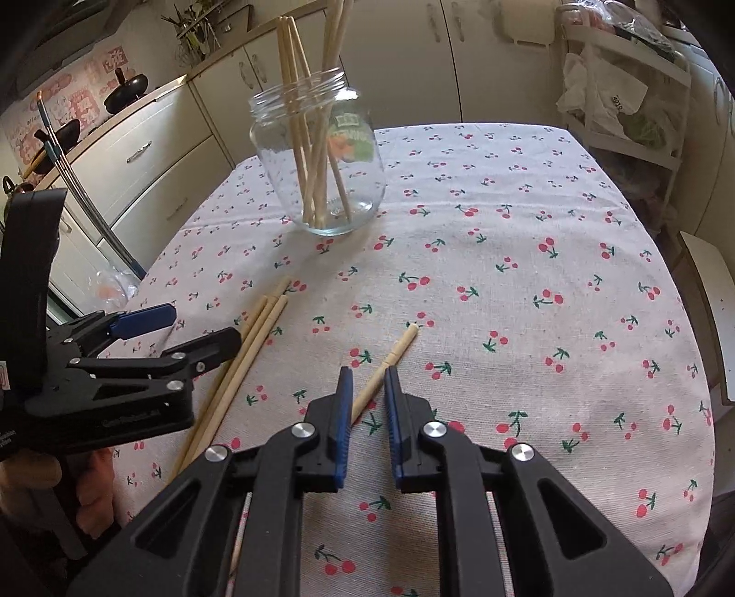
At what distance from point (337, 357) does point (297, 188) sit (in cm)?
11.9

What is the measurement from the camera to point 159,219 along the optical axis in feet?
2.99

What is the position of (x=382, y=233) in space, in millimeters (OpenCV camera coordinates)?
(9, -53, 197)

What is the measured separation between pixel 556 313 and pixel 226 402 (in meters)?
0.19

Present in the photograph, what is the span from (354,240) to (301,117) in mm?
97

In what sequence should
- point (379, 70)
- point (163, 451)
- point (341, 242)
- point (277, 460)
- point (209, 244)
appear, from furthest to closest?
1. point (379, 70)
2. point (209, 244)
3. point (341, 242)
4. point (163, 451)
5. point (277, 460)

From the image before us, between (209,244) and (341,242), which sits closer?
(341,242)

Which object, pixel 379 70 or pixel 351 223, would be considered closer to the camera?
pixel 351 223

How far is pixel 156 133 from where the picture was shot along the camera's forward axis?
0.76m

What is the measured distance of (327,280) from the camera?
184mm

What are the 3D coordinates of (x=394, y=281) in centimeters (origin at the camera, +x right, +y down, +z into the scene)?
(1.5, -1.6, 17.0)

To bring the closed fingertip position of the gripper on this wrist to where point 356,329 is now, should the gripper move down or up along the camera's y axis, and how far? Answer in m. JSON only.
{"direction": "up", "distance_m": 0.025}

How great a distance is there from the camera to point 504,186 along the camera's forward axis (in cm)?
20.1

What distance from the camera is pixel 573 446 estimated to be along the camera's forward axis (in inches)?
3.36

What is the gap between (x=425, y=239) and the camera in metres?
0.18

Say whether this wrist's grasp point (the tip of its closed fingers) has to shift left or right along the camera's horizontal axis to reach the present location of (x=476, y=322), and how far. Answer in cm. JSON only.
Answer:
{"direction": "right", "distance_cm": 5.4}

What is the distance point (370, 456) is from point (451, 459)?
0.189ft

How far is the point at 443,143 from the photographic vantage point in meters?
0.27

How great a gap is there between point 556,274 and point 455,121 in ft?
2.93

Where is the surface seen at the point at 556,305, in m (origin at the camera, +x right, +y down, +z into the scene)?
(0.102, -0.002, 0.129)

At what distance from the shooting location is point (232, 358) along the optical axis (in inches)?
6.20

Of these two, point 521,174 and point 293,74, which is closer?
point 293,74

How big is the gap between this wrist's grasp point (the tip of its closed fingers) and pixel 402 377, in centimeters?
1.5

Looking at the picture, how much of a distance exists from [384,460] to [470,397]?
0.05m

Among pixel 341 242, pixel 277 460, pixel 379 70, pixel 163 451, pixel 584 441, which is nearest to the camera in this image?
pixel 277 460

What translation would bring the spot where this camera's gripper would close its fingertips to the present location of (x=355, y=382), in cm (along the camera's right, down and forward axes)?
(-0.8, 0.0, 0.6)

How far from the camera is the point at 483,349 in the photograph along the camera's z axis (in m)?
0.13
